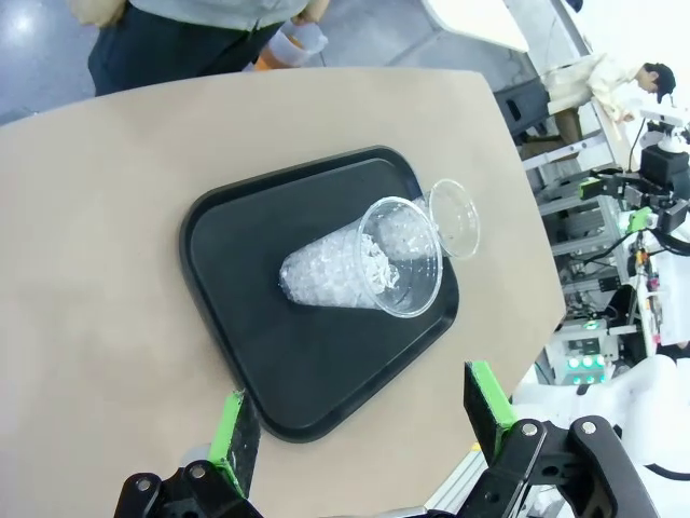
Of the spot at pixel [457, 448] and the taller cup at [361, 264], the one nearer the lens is the taller cup at [361, 264].
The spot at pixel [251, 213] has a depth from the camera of 15.3 inches.
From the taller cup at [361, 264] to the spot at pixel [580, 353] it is 111.4 inches.
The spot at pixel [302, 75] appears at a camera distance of 18.1 inches.
